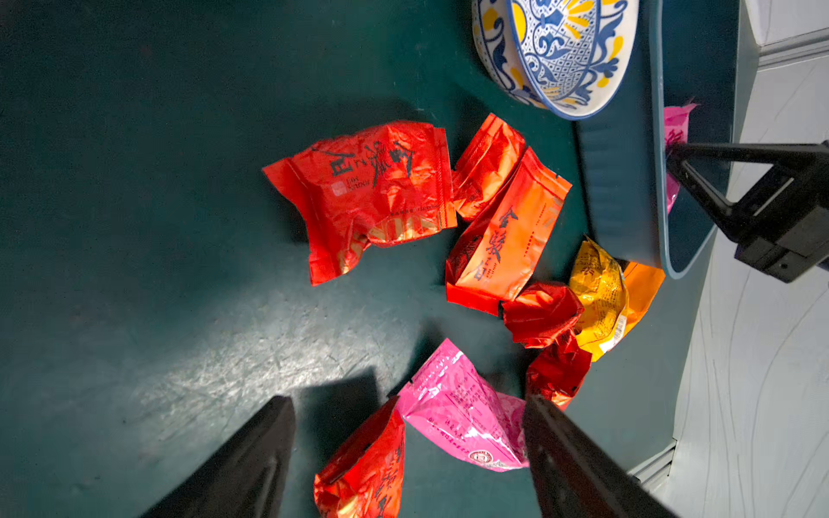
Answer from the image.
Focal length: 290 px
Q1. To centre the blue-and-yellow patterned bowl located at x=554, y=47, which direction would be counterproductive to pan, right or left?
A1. left

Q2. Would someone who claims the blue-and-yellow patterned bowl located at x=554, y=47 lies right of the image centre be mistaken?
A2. no

